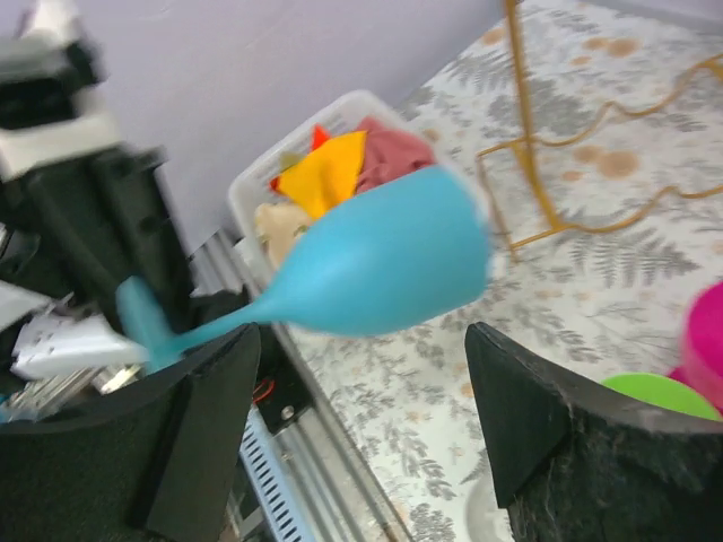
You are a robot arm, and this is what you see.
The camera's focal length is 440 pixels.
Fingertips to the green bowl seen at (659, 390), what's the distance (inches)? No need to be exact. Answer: Approximately 9 inches.
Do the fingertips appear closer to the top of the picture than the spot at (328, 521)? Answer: Yes.
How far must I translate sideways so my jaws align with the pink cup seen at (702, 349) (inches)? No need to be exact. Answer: That's 9 inches right.
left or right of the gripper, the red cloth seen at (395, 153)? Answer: It's right for the red cloth seen at (395, 153).
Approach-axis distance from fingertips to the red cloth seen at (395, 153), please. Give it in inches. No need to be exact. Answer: 16 inches or so.
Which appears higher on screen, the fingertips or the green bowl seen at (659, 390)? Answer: The fingertips are higher in the photo.
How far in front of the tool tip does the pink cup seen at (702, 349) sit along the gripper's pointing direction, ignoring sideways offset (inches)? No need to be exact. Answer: I'd say 3 inches.
